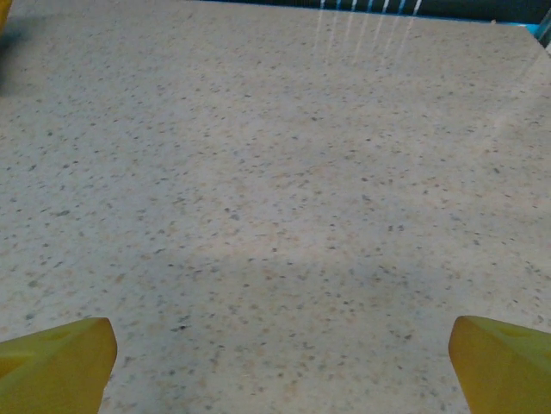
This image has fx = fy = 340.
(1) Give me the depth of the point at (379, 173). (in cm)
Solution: 23.0 cm or so.
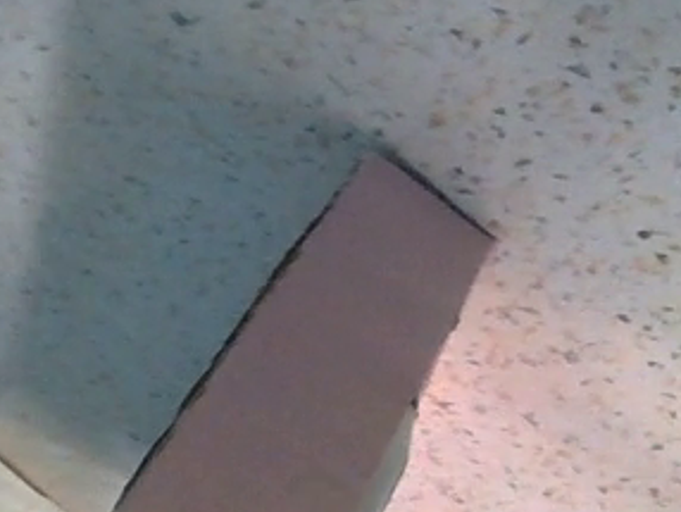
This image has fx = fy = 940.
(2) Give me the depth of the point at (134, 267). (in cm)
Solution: 26.2 cm or so.
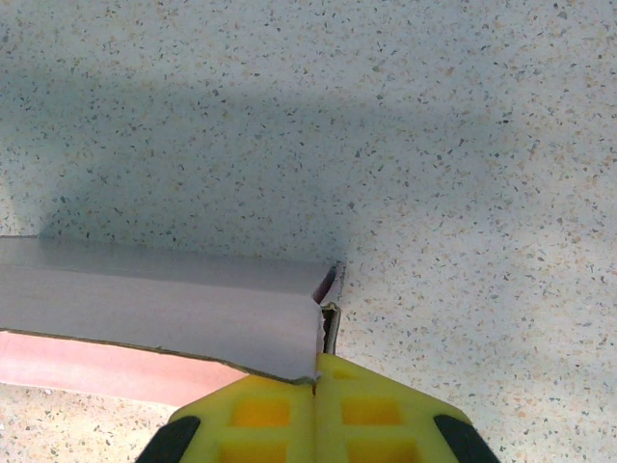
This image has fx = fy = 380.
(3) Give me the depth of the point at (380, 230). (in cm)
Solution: 22.6 cm or so.
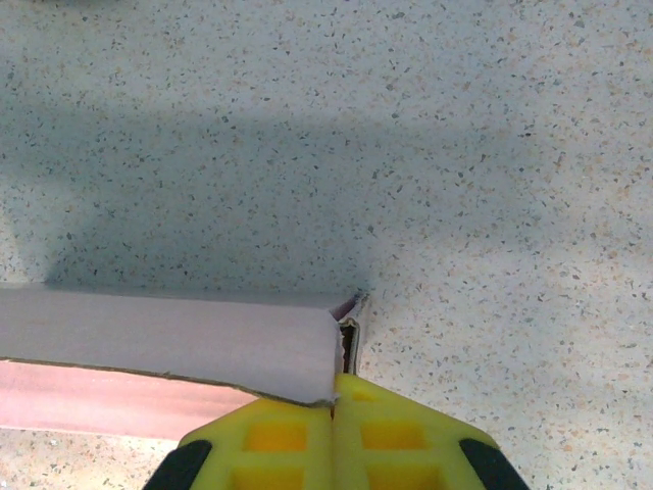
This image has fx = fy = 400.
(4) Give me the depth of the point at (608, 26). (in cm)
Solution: 22.1 cm or so.
